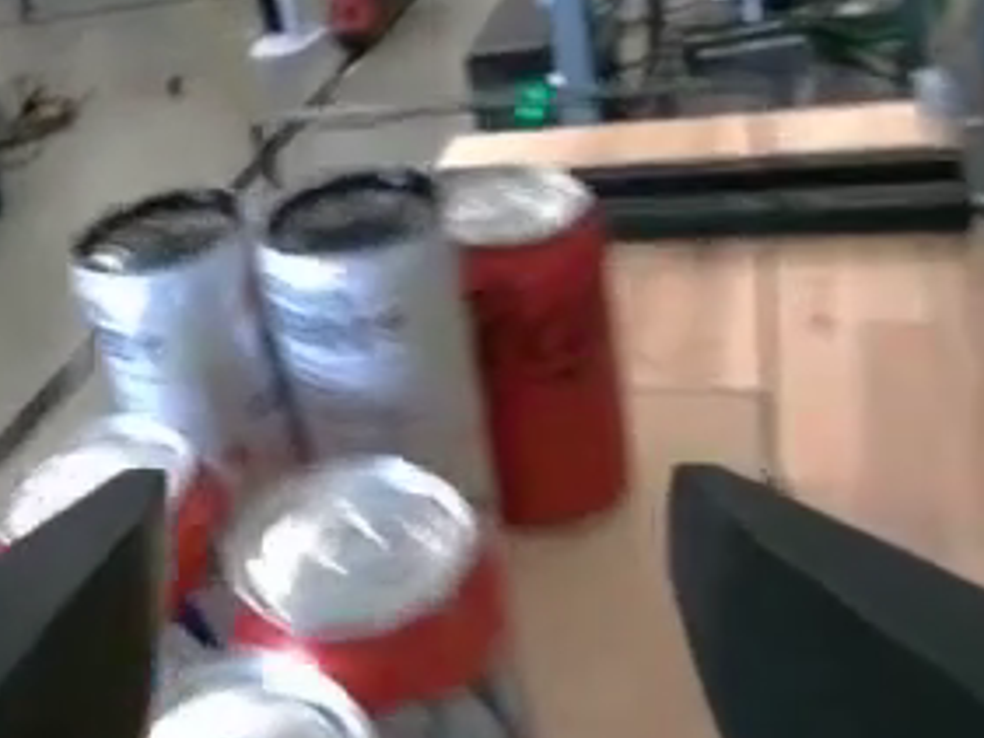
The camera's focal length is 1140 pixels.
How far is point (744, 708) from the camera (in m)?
0.091
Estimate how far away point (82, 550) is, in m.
0.085
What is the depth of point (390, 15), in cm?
443.4
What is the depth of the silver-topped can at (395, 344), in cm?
34.0
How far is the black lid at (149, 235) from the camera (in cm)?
35.1
